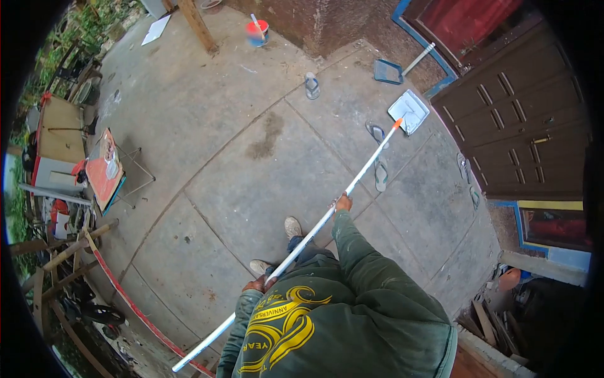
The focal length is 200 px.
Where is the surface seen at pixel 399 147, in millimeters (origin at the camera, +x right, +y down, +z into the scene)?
(751, -333, 1318)

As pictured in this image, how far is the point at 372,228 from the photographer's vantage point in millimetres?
1325

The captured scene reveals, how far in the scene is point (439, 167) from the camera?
1350mm

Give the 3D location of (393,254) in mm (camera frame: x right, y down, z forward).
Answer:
(720, 496, 1334)

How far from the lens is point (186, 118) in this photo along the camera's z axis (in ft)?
4.188

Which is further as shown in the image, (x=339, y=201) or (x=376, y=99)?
(x=376, y=99)

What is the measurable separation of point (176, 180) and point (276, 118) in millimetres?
894

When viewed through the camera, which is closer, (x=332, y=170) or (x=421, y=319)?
(x=421, y=319)

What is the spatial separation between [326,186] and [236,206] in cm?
63.6

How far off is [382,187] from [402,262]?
0.650 metres

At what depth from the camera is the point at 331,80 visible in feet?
4.329

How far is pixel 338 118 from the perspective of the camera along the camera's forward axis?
132.9cm

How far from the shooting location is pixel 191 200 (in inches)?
49.93

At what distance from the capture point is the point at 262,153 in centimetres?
131.7

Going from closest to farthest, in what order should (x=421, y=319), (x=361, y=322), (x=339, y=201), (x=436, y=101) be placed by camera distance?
1. (x=421, y=319)
2. (x=361, y=322)
3. (x=339, y=201)
4. (x=436, y=101)

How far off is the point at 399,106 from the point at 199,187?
1656 mm

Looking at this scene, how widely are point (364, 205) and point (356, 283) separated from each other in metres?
1.010

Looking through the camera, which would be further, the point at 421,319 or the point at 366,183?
the point at 366,183

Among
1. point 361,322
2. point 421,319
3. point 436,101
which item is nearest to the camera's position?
point 421,319

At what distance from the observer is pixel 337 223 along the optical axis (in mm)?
605

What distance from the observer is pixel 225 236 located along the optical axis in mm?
1281

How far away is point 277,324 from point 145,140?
72.29 inches

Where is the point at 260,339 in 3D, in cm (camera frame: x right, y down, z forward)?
(-7.2, 26.3, 26.5)
